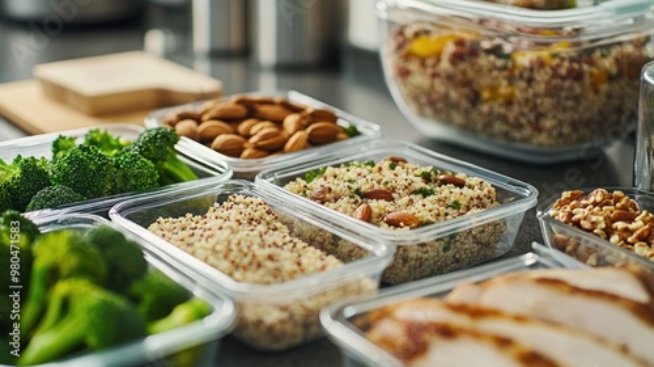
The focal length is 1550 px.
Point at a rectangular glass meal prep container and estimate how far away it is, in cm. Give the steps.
Position in the image: (259, 300)
Edge pixels: (115, 206), (374, 292)
Size in pixels = √((374 - 115)² + (292 - 206)²) = 273 px
Actual size ≈ 13.8 cm
Distance = focal length × actual size / size in pixels = 1550 × 13.8 / 273 = 78.4 cm
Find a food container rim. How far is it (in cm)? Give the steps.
Position in the image: (242, 287)
Edge pixels: (109, 214), (381, 271)
Size in pixels = √((381 - 109)² + (271 - 214)²) = 278 px
Actual size ≈ 14.2 cm
Distance = focal length × actual size / size in pixels = 1550 × 14.2 / 278 = 79.2 cm
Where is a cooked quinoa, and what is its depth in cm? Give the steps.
Position in the image: (263, 262)
Edge pixels: (158, 218), (323, 307)
Size in pixels = √((323 - 158)² + (307 - 218)²) = 187 px
Actual size ≈ 9.8 cm
Distance = focal length × actual size / size in pixels = 1550 × 9.8 / 187 = 81.2 cm
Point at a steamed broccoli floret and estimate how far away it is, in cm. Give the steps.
Position in the image: (58, 268)
Edge pixels: (21, 333), (84, 239)
Size in pixels = √((84 - 21)² + (333 - 239)²) = 113 px
Actual size ≈ 5.6 cm
Distance = focal length × actual size / size in pixels = 1550 × 5.6 / 113 = 76.8 cm
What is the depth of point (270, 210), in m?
0.896
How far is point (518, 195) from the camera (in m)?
0.922
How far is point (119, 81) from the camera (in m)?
1.224
